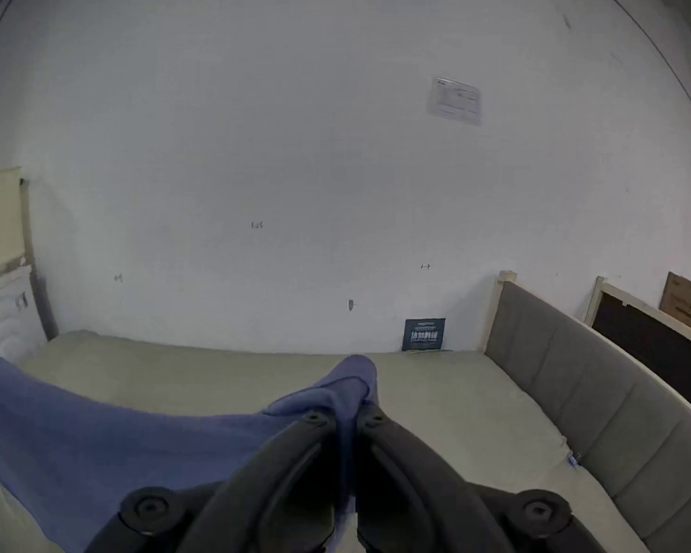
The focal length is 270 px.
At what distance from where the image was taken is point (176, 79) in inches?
25.94

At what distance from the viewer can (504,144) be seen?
0.84 metres

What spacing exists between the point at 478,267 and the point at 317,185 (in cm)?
68.3

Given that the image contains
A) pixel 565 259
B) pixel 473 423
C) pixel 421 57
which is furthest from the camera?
pixel 565 259

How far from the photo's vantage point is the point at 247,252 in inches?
34.48

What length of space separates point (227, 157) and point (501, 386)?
118.4cm

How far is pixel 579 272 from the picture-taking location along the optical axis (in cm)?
103.9

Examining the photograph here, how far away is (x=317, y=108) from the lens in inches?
29.97

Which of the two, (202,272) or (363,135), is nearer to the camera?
(363,135)

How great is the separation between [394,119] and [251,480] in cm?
95.6

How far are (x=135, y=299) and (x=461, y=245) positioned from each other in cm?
131.3

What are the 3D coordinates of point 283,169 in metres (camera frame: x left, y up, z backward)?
(0.203, 0.347, -0.812)

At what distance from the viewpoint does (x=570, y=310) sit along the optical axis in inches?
43.35

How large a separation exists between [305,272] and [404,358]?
0.49 metres

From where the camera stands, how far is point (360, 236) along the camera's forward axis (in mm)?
900

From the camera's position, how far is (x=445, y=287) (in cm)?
98.5

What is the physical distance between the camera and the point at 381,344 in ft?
3.38

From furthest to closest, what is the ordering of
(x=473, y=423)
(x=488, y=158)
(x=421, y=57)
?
(x=488, y=158)
(x=421, y=57)
(x=473, y=423)

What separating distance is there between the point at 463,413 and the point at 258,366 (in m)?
0.68

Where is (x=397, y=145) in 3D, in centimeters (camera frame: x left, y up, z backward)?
(-17.2, 44.1, -81.9)

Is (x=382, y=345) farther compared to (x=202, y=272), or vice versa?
(x=382, y=345)

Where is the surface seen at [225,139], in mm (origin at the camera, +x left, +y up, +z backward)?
(399, 455, -759)

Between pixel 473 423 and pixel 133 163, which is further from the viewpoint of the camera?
pixel 133 163
